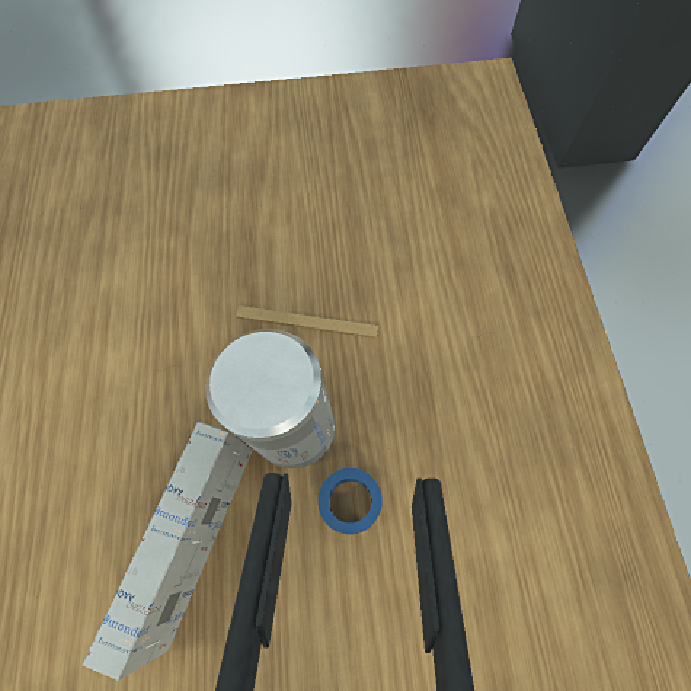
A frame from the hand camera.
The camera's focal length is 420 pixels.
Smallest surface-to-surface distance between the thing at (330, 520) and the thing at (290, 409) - 0.7 in
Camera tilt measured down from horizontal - 65 degrees
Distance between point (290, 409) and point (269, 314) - 7.0 in
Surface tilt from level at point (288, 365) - 0 degrees
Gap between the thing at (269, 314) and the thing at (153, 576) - 4.4 in
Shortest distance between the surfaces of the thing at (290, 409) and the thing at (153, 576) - 0.2 in
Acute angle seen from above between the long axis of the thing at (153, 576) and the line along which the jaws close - 73 degrees
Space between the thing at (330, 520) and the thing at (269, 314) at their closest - 4.7 in
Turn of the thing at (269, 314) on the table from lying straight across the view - 10 degrees
